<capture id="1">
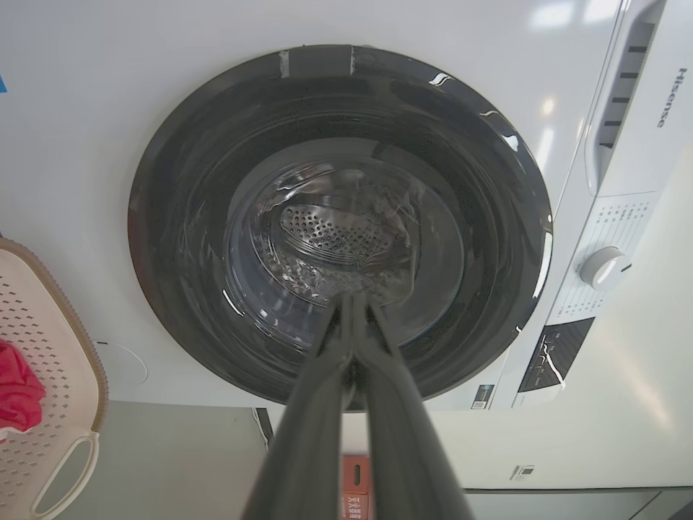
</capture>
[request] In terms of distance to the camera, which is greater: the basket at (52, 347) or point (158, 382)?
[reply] point (158, 382)
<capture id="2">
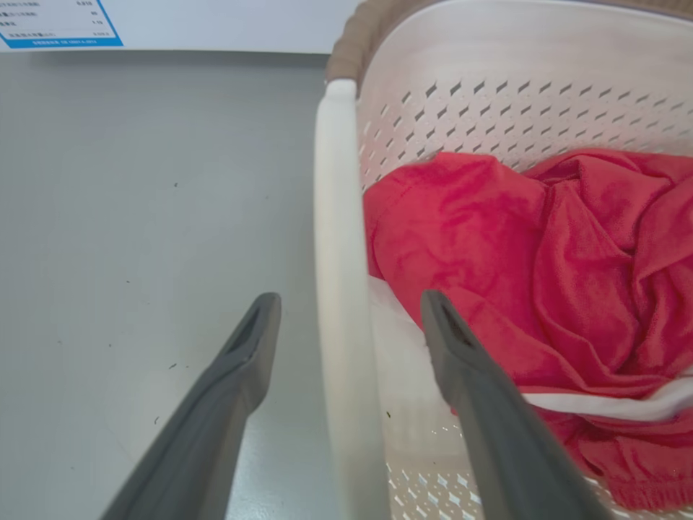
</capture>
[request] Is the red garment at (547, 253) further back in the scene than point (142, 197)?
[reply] nope
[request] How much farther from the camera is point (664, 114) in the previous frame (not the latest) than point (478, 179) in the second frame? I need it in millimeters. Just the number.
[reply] 145
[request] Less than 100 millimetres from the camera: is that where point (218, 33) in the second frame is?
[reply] nope
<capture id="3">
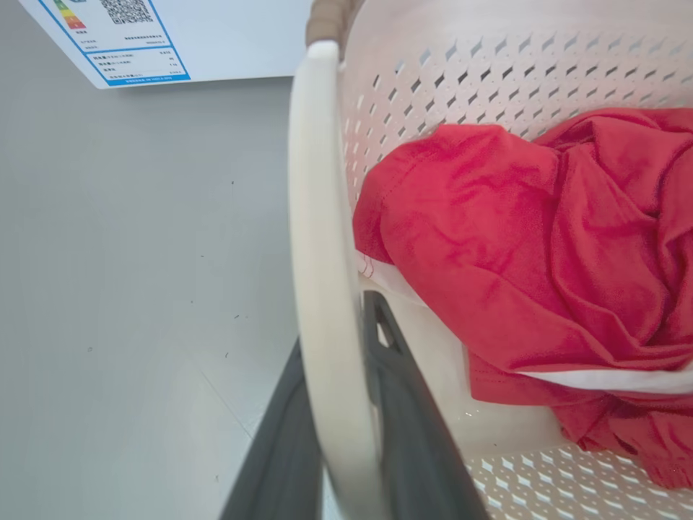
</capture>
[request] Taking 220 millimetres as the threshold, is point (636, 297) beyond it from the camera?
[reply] nope
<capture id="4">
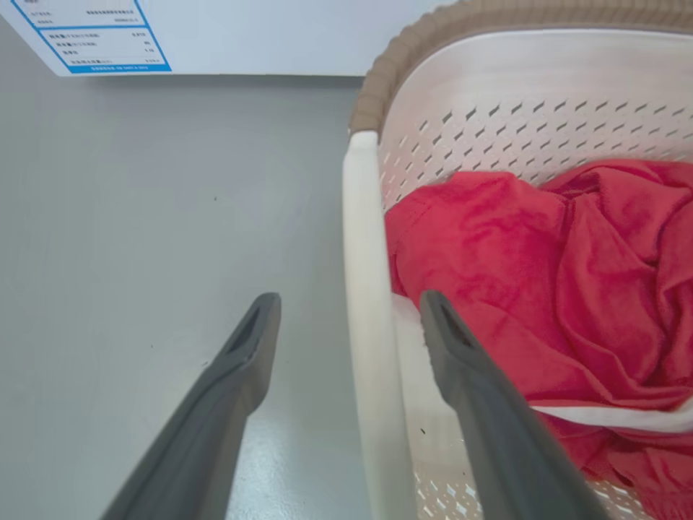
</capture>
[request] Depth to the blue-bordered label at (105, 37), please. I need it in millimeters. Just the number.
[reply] 211
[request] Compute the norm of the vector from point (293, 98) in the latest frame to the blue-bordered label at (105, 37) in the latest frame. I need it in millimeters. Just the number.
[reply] 120
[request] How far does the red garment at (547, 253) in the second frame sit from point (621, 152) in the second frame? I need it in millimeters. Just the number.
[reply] 82
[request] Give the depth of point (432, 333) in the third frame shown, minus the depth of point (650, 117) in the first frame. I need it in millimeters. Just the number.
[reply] -160
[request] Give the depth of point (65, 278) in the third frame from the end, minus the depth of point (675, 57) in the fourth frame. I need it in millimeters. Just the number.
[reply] 55
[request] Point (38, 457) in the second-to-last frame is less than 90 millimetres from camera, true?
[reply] nope
